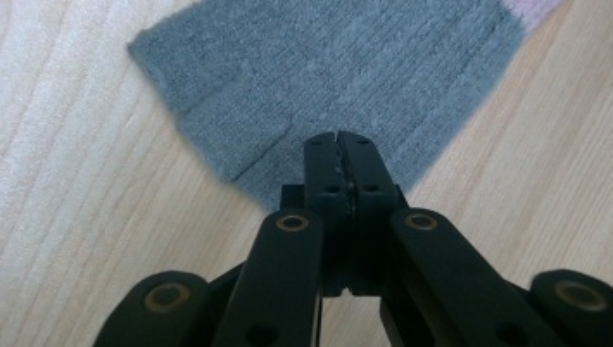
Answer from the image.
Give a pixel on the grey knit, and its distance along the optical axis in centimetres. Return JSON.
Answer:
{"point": [334, 59], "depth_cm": 11.5}
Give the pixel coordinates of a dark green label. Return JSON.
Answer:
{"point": null}
